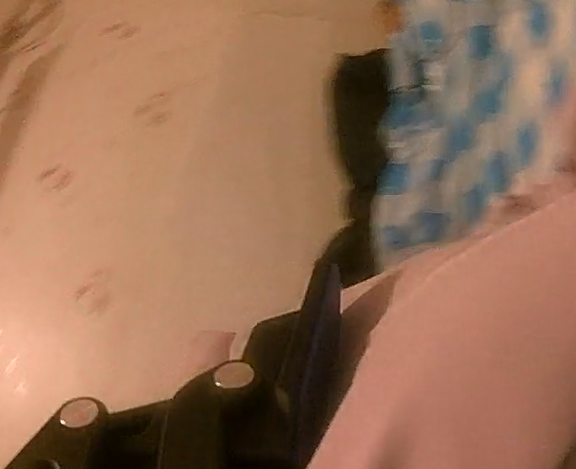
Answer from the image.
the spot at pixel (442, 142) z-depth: 0.80 m
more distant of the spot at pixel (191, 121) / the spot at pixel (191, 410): the spot at pixel (191, 121)
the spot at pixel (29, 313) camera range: 1.26 m
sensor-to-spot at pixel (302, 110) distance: 1.32 m
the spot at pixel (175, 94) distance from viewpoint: 1.39 m
